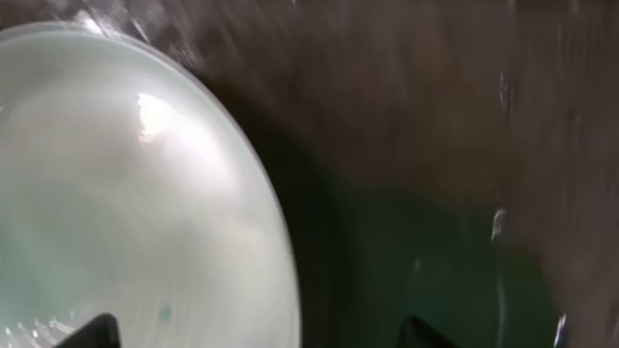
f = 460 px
The range from the camera to pixel (67, 75) is 17 cm.
From the lens, pixel (128, 66) is about 16 cm away.
Comparing pixel (618, 193) and pixel (10, 263), the more distant object is pixel (10, 263).
